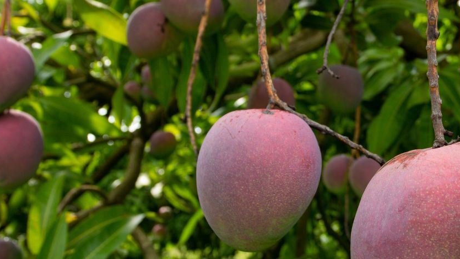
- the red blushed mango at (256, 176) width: 87 mm
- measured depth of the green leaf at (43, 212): 1226 mm
